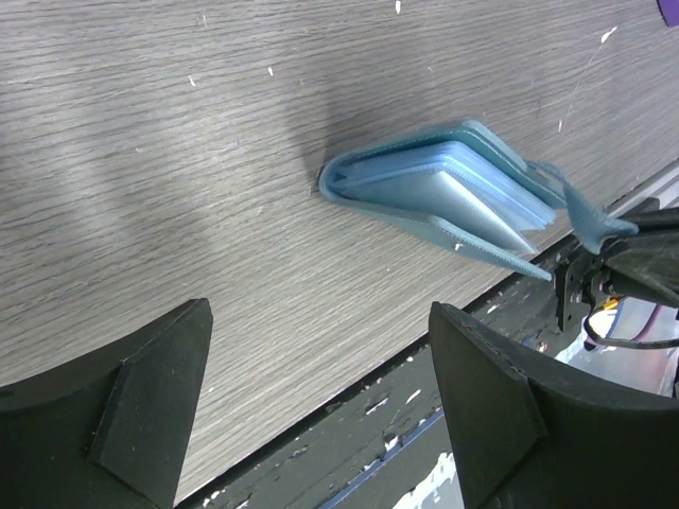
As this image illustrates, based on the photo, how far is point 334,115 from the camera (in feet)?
0.703

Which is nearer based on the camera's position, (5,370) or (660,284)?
(5,370)

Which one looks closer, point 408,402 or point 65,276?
point 65,276

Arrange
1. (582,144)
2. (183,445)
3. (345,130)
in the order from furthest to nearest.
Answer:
(582,144) > (345,130) > (183,445)

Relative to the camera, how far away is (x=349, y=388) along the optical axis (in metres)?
0.269

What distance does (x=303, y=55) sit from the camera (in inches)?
7.76

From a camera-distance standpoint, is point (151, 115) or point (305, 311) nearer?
point (151, 115)

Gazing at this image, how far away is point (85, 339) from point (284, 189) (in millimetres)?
101

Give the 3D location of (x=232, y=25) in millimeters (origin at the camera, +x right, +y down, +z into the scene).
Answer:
(-41, -88, 175)

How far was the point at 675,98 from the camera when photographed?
48.4 centimetres

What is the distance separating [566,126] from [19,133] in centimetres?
35.2

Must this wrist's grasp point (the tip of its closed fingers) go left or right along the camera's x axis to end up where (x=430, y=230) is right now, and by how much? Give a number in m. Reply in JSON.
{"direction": "right", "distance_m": 0.044}

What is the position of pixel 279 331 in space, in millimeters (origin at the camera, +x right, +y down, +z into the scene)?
(-29, 37, 222)

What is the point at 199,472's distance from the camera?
21.2 cm

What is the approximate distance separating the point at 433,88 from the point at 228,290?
0.156m

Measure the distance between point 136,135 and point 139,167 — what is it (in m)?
0.011

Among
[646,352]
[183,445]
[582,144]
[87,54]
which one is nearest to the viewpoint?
[183,445]

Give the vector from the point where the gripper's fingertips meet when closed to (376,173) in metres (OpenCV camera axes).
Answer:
(0.023, -0.053, 0.044)

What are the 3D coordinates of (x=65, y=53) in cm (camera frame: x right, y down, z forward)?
(-8.8, -6.4, 14.3)

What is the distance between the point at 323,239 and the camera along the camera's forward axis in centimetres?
22.7

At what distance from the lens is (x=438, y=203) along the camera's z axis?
186 millimetres

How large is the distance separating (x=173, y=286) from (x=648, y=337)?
22.72 inches

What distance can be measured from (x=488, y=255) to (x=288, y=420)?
134 mm

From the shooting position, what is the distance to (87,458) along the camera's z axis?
0.239 feet

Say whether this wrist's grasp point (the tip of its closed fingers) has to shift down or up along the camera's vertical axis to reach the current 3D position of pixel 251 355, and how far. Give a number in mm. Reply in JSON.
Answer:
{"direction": "down", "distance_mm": 29}

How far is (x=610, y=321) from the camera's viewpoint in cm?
50.8

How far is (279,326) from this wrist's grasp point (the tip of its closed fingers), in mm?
77
